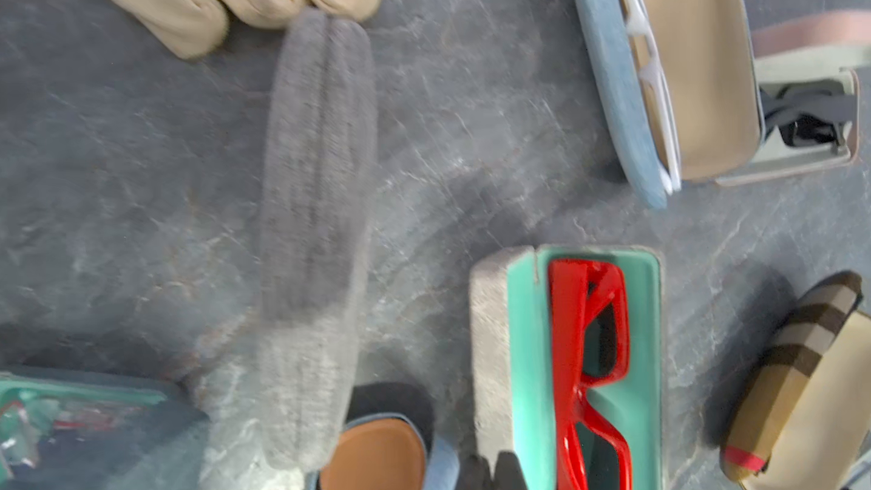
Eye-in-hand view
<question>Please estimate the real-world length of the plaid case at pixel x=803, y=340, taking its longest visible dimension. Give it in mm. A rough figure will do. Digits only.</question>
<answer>152</answer>
